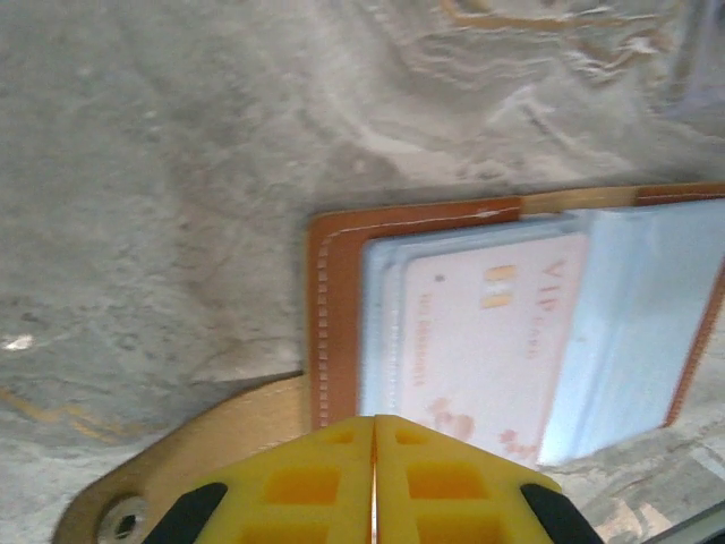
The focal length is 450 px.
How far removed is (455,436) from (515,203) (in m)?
0.07

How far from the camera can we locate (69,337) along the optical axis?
85 millimetres

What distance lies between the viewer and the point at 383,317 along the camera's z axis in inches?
4.15

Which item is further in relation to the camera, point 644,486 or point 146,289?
point 644,486

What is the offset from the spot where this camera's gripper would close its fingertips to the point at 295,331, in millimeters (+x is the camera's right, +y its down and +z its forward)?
(-19, -21, 13)

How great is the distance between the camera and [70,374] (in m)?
0.09

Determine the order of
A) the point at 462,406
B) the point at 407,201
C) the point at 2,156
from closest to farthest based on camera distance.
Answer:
the point at 2,156 < the point at 407,201 < the point at 462,406

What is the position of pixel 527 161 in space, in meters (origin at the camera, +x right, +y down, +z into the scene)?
(0.041, -0.029, 0.115)

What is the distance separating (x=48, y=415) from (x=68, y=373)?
1.0cm

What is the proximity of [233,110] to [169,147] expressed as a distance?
0.01 meters

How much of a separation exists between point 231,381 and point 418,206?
0.06m

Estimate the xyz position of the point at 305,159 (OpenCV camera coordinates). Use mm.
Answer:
(-13, -23, 91)

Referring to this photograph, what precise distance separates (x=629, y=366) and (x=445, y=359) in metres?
0.07

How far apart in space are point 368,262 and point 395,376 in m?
0.03

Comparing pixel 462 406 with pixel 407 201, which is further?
pixel 462 406

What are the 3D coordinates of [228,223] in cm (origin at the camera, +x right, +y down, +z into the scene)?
(-2.8, -1.0, 8.9)

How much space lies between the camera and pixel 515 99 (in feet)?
0.35

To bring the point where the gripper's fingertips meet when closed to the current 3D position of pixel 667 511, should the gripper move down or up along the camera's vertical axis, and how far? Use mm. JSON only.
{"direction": "down", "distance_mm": 110}

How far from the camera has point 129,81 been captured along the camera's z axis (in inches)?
2.88

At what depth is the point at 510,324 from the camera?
0.12 m

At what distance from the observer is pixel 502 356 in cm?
12.3

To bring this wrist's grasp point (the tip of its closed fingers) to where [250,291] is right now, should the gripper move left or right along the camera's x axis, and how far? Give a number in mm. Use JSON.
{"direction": "left", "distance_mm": 27}

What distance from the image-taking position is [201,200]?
3.36 inches

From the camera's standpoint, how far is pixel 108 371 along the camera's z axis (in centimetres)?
9.1

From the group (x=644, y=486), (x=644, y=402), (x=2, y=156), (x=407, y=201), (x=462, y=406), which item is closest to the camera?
(x=2, y=156)

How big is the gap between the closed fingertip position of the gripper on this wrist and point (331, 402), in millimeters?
21
